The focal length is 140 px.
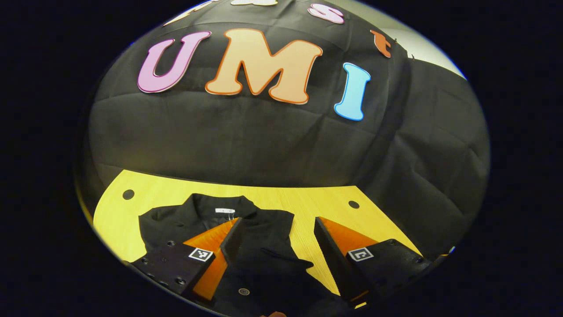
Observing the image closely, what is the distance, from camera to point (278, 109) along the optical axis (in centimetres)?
39.7

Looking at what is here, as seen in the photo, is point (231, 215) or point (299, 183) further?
point (299, 183)

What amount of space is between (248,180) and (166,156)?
0.33 m

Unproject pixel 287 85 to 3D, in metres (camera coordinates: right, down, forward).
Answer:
(0.018, -0.256, 0.365)

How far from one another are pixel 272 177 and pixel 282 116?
24.6 cm

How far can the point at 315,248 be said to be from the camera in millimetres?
257

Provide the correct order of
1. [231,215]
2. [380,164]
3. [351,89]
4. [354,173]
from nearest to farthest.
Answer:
[231,215]
[351,89]
[380,164]
[354,173]

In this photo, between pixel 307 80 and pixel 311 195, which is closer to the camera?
pixel 307 80

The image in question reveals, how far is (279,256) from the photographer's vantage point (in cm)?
23.2

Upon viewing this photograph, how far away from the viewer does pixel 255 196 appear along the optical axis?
0.42 metres

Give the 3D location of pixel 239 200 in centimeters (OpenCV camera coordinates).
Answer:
(-12.0, 13.1, 37.0)

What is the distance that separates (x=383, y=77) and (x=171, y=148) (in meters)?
0.88

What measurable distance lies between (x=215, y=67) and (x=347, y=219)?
26.62 inches

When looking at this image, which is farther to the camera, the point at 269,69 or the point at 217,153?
the point at 217,153

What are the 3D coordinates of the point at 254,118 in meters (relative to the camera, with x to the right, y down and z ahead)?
(-0.082, -0.145, 0.404)

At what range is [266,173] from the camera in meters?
0.49

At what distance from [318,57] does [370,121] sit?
33.6 centimetres

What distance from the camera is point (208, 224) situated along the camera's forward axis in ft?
0.89

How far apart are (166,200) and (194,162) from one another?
0.18 m

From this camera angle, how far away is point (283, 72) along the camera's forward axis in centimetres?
34.5

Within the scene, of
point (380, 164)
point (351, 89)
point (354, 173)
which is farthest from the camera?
point (354, 173)

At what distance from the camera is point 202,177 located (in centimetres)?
44.5

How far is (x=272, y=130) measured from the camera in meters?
0.43
